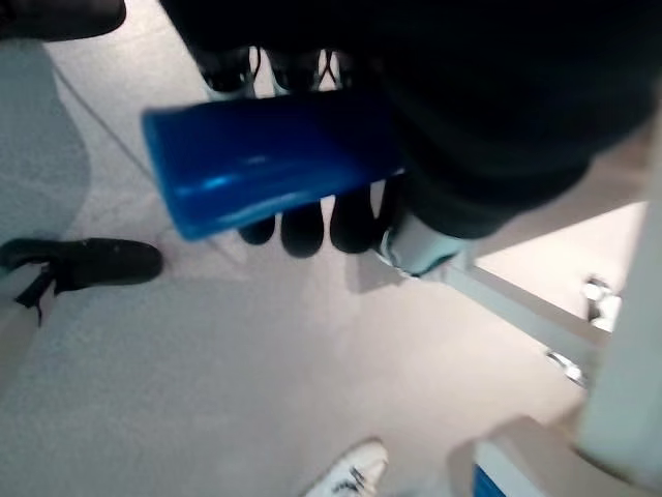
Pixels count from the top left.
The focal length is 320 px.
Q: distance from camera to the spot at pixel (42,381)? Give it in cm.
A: Roughly 50.5 cm.
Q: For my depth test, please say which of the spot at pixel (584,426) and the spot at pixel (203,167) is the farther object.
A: The spot at pixel (584,426).
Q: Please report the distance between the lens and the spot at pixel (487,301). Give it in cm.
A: Roughly 47.5 cm.
